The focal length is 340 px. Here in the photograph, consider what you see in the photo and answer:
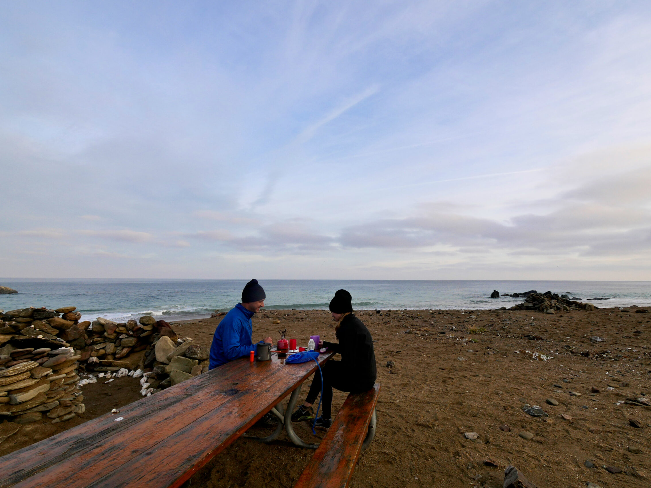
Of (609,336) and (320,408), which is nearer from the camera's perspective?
(320,408)

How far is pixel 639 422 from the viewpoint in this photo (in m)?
4.33

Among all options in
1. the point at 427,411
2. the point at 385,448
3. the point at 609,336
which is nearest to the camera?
the point at 385,448

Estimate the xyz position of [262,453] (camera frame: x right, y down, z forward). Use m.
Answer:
(-0.74, 2.51, 4.03)

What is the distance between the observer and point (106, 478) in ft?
5.97

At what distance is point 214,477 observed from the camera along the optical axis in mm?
3615

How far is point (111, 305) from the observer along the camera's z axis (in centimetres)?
3045

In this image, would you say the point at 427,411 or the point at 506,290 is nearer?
the point at 427,411

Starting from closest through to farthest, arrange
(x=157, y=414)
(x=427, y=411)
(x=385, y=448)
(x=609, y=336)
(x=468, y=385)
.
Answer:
(x=157, y=414), (x=385, y=448), (x=427, y=411), (x=468, y=385), (x=609, y=336)

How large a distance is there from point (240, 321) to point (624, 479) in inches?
174

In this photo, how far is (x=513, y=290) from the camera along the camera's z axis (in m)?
76.4

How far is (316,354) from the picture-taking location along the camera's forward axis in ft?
14.1

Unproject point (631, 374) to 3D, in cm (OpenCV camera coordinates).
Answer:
(627, 268, 659)

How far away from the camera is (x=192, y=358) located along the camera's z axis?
22.5 feet

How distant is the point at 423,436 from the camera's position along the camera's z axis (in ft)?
13.9

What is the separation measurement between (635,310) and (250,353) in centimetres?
2083

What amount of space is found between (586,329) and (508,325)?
102 inches

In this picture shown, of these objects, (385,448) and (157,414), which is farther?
(385,448)

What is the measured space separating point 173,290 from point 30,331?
6173 cm

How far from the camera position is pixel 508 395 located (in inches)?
220

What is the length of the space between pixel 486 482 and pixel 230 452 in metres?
2.83

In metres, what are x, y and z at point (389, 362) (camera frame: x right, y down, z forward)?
(1.54, 2.83, 7.90)

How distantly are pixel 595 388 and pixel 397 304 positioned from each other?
24894 mm
